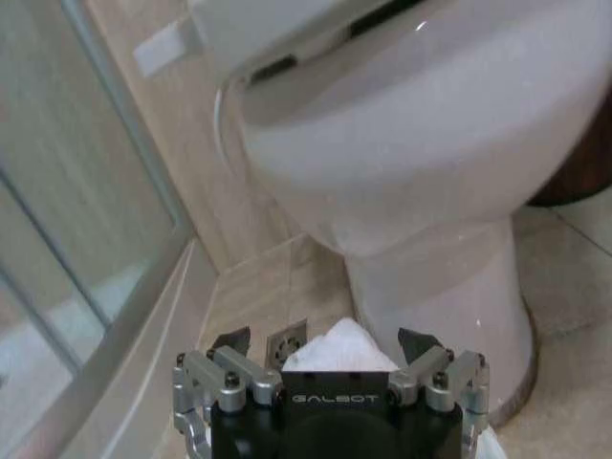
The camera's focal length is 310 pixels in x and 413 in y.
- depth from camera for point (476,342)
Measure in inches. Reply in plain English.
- Roughly 15.5 in from the viewpoint.
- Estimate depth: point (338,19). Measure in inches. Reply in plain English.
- Somewhere near 7.4 in.
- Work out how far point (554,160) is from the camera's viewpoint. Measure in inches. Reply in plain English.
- 9.0 in, roughly.
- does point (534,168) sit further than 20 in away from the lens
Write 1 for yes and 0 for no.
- 0
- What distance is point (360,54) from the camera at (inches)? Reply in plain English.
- Depth: 7.9 in.
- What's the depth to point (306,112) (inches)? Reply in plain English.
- Looks like 9.3 in.
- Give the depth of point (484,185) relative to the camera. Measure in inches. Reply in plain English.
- Looks like 8.7 in.
